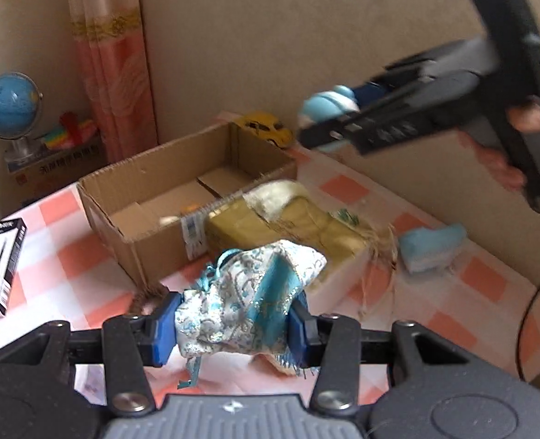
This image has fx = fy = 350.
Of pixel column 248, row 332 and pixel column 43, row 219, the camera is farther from pixel column 43, row 219.
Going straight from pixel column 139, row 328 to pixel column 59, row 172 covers 41.5 inches.
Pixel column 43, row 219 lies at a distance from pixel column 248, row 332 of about 16.0 inches.
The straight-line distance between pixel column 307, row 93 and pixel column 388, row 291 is 13.1 inches.
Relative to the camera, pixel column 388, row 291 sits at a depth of 13.3 inches.
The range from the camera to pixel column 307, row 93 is 20.5 inches.
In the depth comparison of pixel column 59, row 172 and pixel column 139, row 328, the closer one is pixel column 139, row 328.
